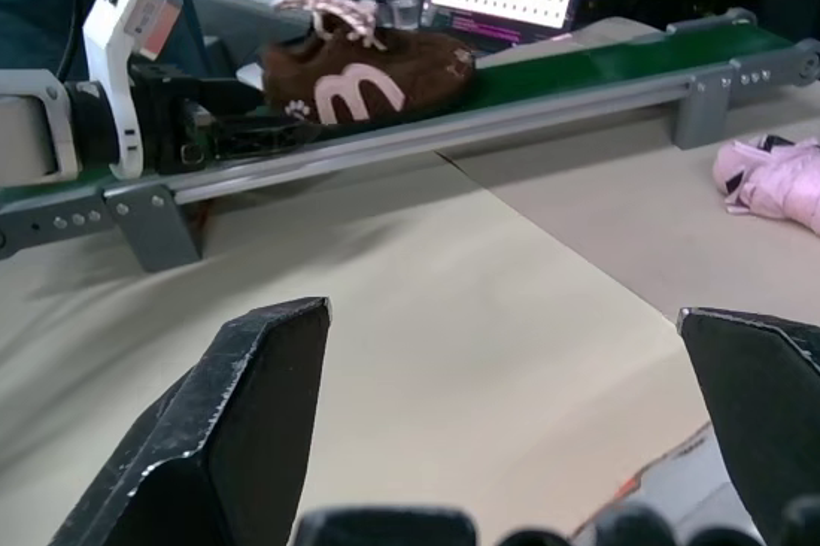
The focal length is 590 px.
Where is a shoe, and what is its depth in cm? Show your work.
Position in the image: (367, 75)
Edges: (270, 47), (469, 88)
Size in pixels = sqrt((469 - 270)^2 + (88 - 47)^2) = 203 px
Real size ≈ 14.4 cm
Distance from the camera = focal length * real size / size in pixels = 590 * 14.4 / 203 = 41.9 cm
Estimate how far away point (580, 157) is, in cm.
52.5
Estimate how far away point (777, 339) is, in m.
0.075
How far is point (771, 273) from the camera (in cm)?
39.3
